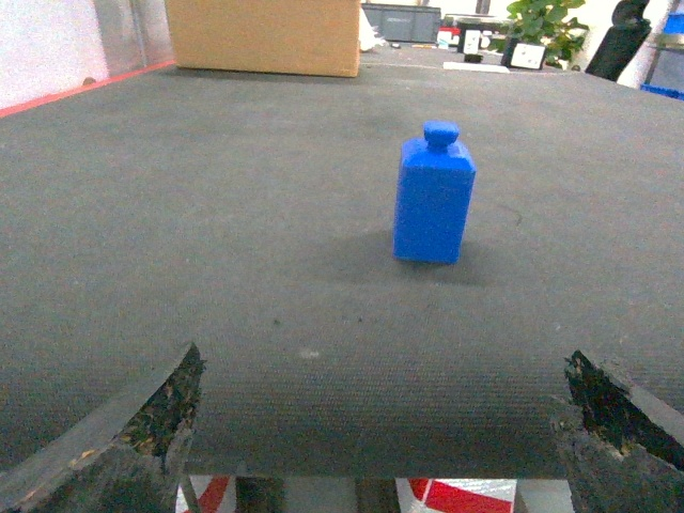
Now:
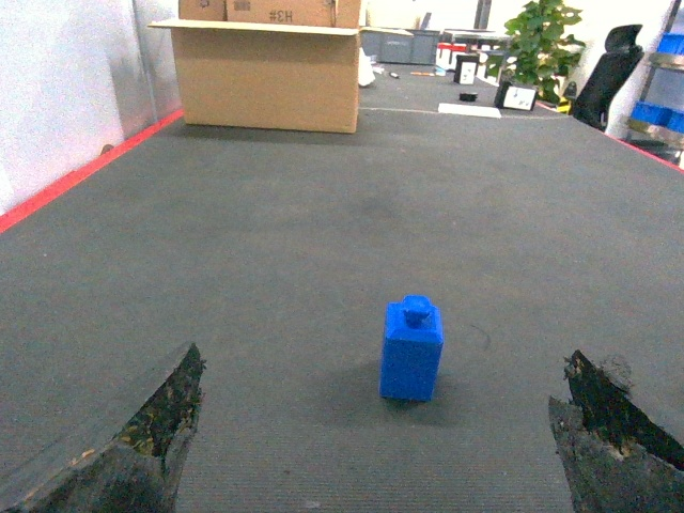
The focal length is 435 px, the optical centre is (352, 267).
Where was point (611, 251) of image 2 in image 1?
[647, 159]
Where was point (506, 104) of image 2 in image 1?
[513, 62]
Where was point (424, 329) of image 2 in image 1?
[451, 155]
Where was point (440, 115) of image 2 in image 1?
[445, 70]
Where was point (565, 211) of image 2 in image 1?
[589, 131]
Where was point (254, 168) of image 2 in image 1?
[248, 95]
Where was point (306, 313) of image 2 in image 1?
[303, 193]
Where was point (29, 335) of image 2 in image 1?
out of view
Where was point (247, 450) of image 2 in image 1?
[227, 301]
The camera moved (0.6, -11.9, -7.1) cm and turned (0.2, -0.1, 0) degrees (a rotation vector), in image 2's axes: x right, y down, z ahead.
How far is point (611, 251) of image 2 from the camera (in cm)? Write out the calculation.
Same point in image 1: (647, 159)
Lens distortion: small
With the camera's turn undone = (647, 159) rotated by (-0.2, 0.1, 0) degrees = (648, 160)
Disparity in y = 160 - 251 = -91 px
Pixels from centre = 160 - 267 = -107 px
Depth = (focal length * move down - pixels from centre * move ahead) / disparity = (435 * (-11.9) - (-107) * (-7.1)) / (-91) = (-5176.5 - 759.7) / (-91) = -5936.2 / (-91) = 65.2 cm
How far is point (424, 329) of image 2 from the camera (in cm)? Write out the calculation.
Same point in image 1: (451, 155)
Lens distortion: small
With the camera's turn undone = (451, 155) rotated by (-0.2, 0.1, 0) degrees = (452, 157)
Disparity in y = 157 - 329 = -172 px
Pixels from centre = 157 - 267 = -110 px
Depth = (focal length * move down - pixels from centre * move ahead) / disparity = (435 * (-11.9) - (-110) * (-7.1)) / (-172) = (-5176.5 - 781) / (-172) = -5957.5 / (-172) = 34.6 cm
